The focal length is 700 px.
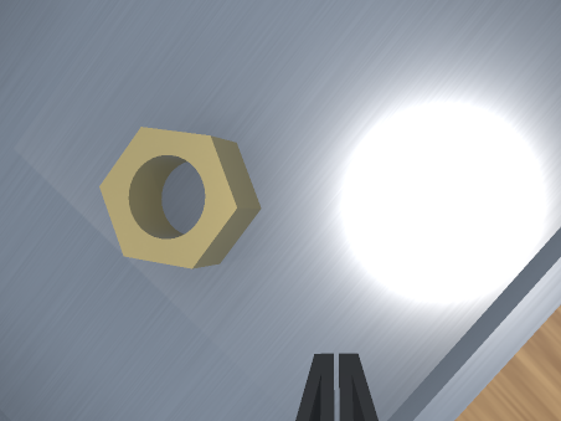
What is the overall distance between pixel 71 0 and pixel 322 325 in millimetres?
137

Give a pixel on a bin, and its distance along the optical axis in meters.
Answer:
[350,135], 0.210 meters

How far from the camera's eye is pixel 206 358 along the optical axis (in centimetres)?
22.4

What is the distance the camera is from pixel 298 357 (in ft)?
0.70

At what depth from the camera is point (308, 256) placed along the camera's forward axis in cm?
21.4

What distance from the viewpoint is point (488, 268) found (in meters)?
0.20

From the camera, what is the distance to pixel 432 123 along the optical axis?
202 millimetres

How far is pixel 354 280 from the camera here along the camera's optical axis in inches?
8.24

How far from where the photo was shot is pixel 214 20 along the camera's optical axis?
0.22 metres

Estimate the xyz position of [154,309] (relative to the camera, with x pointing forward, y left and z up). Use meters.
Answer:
(0.230, 0.041, -0.032)

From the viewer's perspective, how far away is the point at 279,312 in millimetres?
217

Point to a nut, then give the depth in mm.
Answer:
(144,193), 218 mm

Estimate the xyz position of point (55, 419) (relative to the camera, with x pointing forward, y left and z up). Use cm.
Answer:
(24.1, 7.5, -7.0)
